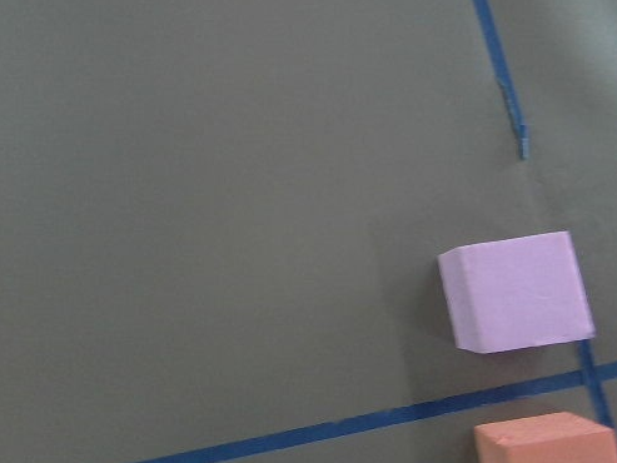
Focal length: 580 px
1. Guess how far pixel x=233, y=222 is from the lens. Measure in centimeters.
39.5
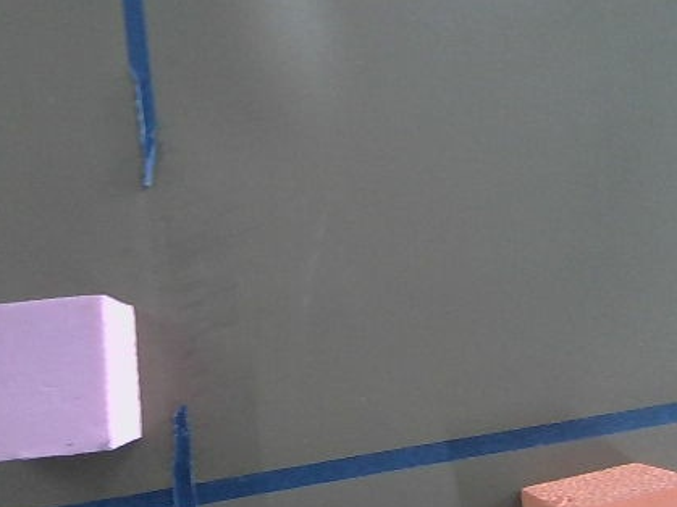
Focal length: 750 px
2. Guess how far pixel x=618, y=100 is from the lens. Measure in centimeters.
38.5
